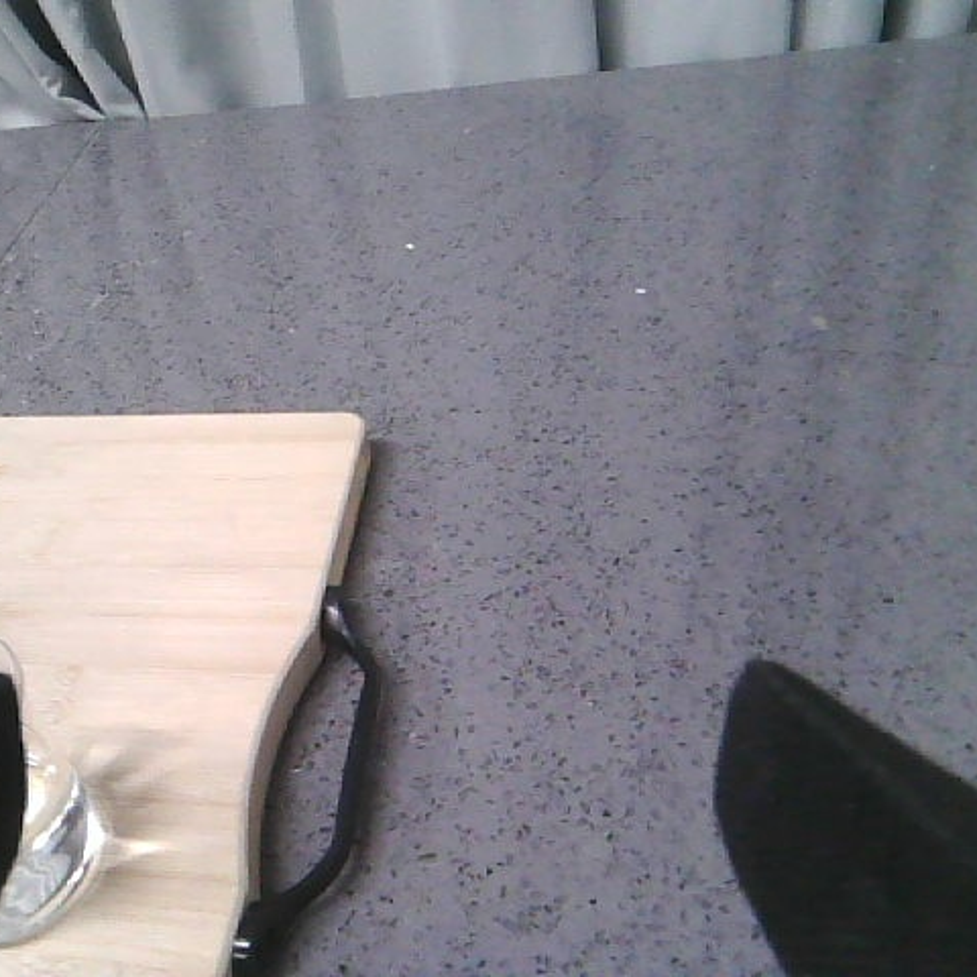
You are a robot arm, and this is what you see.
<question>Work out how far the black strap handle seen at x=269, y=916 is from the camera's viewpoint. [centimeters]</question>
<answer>23.0 cm</answer>
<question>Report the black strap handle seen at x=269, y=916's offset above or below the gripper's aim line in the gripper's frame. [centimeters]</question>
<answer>10.6 cm down</answer>
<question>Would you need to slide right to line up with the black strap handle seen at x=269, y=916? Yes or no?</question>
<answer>no</answer>
